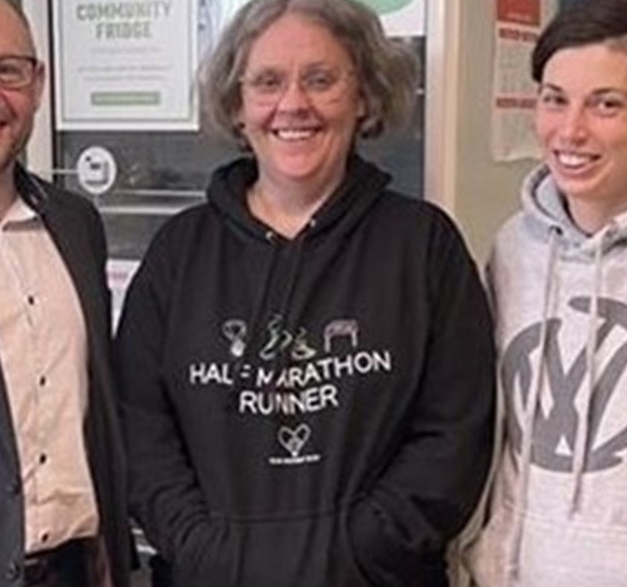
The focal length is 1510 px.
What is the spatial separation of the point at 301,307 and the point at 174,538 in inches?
12.6

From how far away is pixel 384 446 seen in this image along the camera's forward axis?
180cm

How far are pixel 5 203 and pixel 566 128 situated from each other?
690 millimetres

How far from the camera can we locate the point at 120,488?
188 cm

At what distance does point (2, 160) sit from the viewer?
180 centimetres

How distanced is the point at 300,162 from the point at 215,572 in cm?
50

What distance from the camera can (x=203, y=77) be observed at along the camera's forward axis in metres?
1.95

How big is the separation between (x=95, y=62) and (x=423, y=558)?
1.02 m

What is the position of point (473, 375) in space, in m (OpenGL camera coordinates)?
(0.19, -0.10, -1.80)

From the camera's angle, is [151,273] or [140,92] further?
[140,92]

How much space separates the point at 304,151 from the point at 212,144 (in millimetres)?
566

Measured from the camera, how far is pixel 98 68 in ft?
7.87

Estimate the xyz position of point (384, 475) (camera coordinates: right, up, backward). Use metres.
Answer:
(0.09, -0.22, -1.80)

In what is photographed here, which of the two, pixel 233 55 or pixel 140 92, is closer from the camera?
pixel 233 55

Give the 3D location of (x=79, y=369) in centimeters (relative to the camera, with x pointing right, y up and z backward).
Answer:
(-29, -9, -187)

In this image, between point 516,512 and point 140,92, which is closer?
point 516,512

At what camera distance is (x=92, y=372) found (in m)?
1.89

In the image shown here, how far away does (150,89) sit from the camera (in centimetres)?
235

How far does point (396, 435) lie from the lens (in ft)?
5.95

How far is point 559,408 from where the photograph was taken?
1.73m

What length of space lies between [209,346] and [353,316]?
0.18 meters
